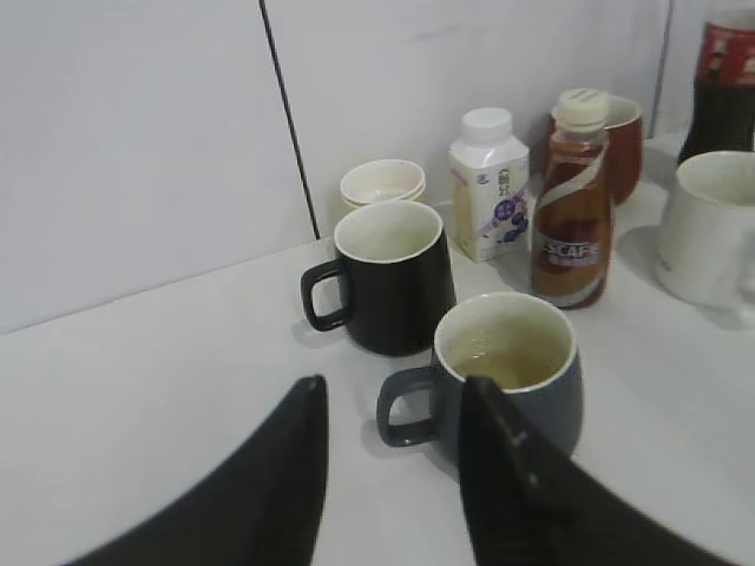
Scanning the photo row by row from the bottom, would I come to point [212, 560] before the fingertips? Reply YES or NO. YES
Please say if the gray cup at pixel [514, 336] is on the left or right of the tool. right
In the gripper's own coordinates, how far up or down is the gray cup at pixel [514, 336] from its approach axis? 9.6 centimeters down
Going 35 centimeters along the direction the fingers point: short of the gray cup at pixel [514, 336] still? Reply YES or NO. NO
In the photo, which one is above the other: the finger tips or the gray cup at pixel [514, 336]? the gray cup at pixel [514, 336]
